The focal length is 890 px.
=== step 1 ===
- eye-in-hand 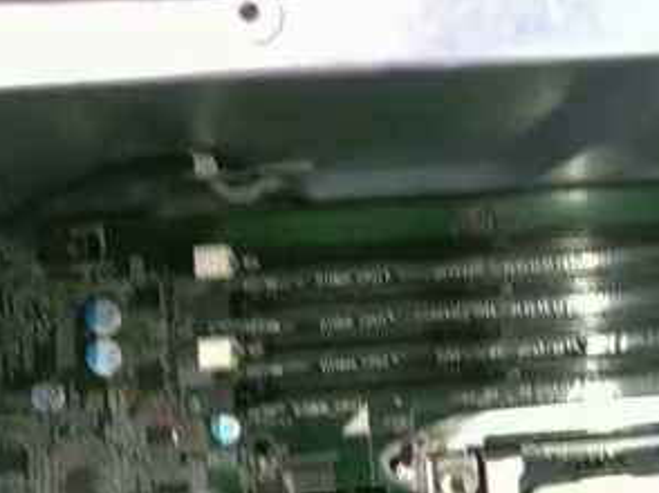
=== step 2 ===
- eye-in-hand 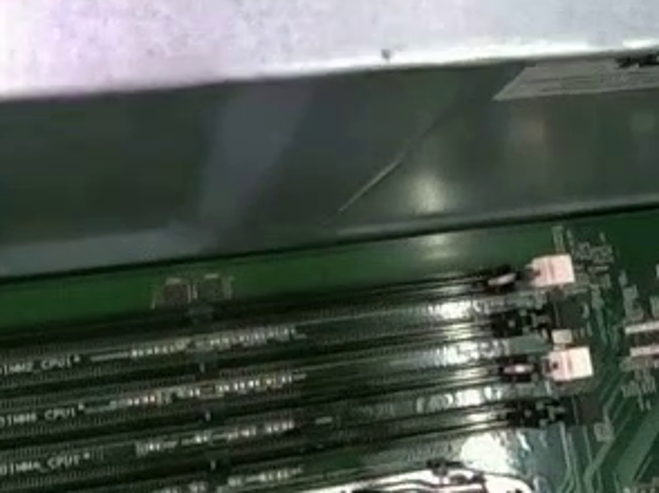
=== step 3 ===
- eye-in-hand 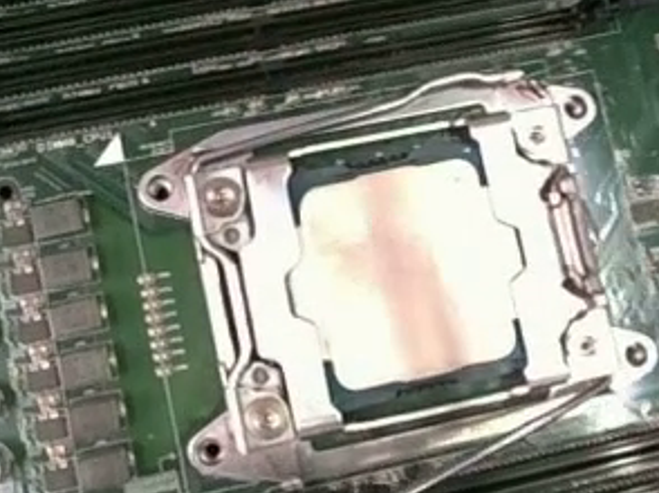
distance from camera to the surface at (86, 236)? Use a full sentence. In this image, the depth of the surface at (86, 236) is roughly 186 millimeters.
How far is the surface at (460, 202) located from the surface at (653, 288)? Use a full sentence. The segment joining the surface at (460, 202) and the surface at (653, 288) has a length of 49 millimeters.
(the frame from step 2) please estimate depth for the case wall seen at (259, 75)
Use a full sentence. The distance from the camera to the case wall seen at (259, 75) is 55 millimeters.
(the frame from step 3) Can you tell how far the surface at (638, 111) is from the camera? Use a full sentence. Looking through the camera, the surface at (638, 111) is about 203 millimeters away.
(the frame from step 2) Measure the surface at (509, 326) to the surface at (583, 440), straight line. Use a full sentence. Measured in 3D, the distance from the surface at (509, 326) to the surface at (583, 440) is 33 millimeters.
